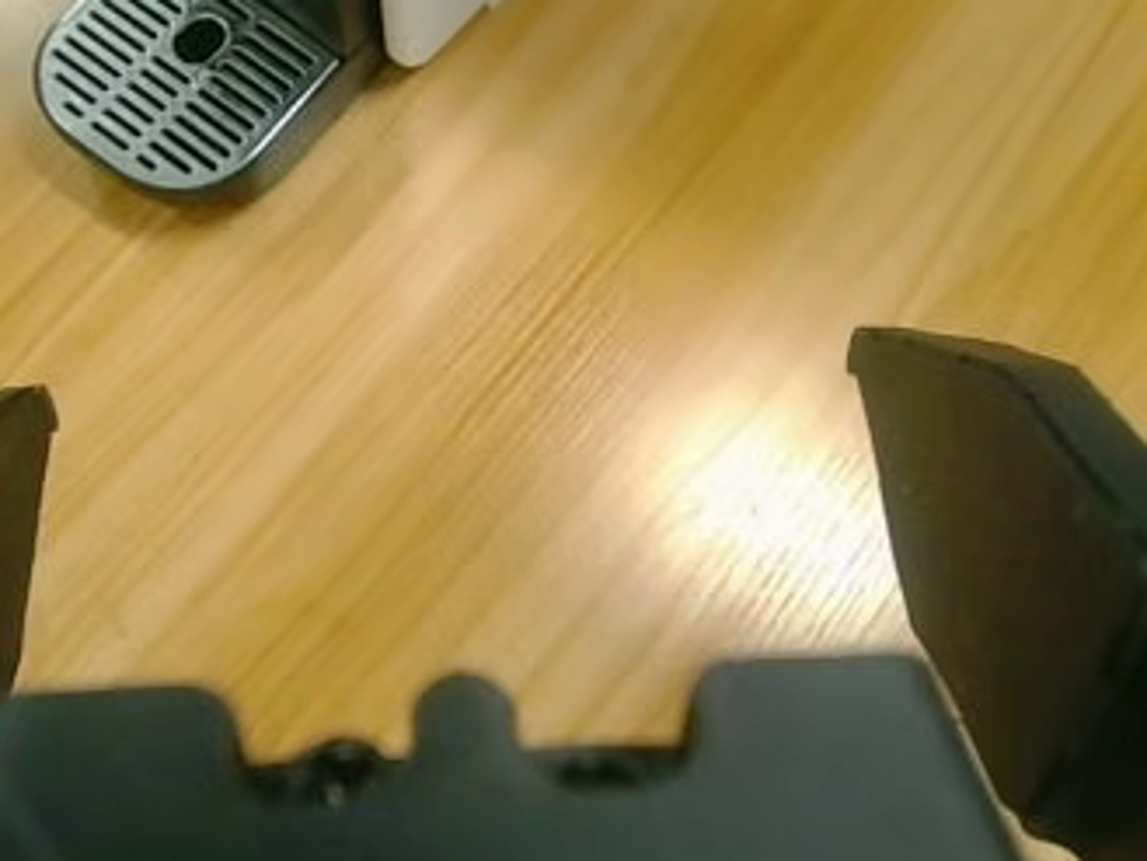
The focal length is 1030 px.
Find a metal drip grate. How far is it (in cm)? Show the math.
Location: (169, 74)
Endpoints: (74, 10), (270, 143)
Apparent size = sqrt((270 - 74)^2 + (143 - 10)^2) = 237 px
Real size ≈ 8.1 cm
Depth = focal length * real size / apparent size = 1030 * 8.1 / 237 = 35.2 cm
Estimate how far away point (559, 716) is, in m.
0.308
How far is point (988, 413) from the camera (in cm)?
9.5
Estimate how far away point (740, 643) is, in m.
0.313
